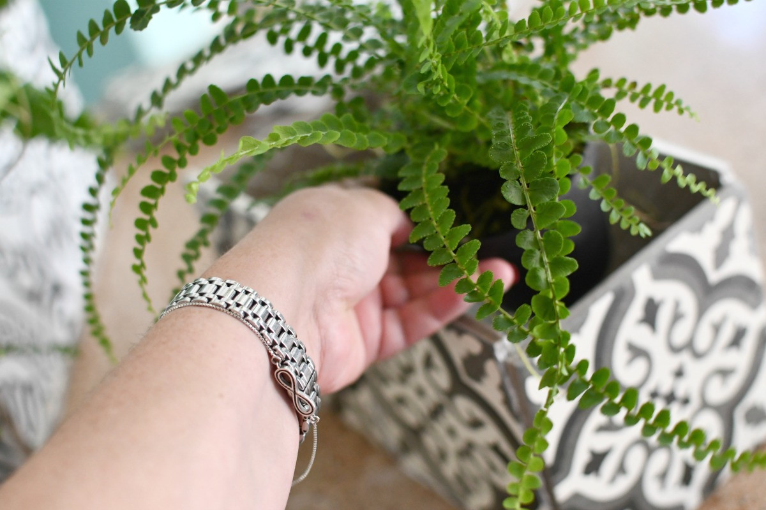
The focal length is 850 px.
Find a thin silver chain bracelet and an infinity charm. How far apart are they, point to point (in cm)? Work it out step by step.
Thin silver chain bracelet: at (271, 338), depth ≈ 26.1 cm
Infinity charm: at (295, 392), depth ≈ 26.7 cm
Offset in the image plane ≈ 1.9 cm
Depth offset = 26.7 - 26.1 = 0.6 cm
Straight-line distance = sqrt(offset in the image plane^2 + depth offset^2) = sqrt(1.9^2 + 0.6^2) = 2.0 cm
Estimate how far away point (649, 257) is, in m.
0.322
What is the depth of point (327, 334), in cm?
31.1
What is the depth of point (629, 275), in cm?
31.7
